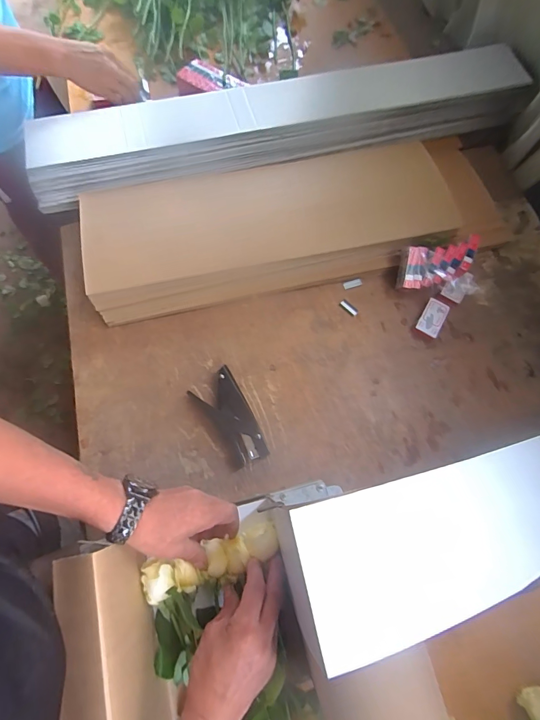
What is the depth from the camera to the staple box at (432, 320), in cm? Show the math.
Edges: (441, 301), (424, 334)
Real size across the line of sight ≈ 6.6 cm
Apparent size = √((441 - 424)² + (334 - 301)²) = 37 px
Focal length ≈ 350 px
Distance from the camera = focal length × real size / apparent size = 350 × 6.6 / 37 = 62.4 cm
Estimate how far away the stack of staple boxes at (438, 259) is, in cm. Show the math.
Edges: (398, 271), (474, 258)
Real size across the line of sight ≈ 13.6 cm
Apparent size = √((474 - 398)² + (271 - 258)²) = 77 px
Distance from the camera = focal length × real size / apparent size = 350 × 13.6 / 77 = 61.8 cm
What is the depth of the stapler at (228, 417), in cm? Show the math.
Edges: (215, 375), (267, 457)
Real size across the line of sight ≈ 15.1 cm
Apparent size = √((267 - 215)² + (457 - 375)²) = 97 px
Distance from the camera = focal length × real size / apparent size = 350 × 15.1 / 97 = 54.5 cm
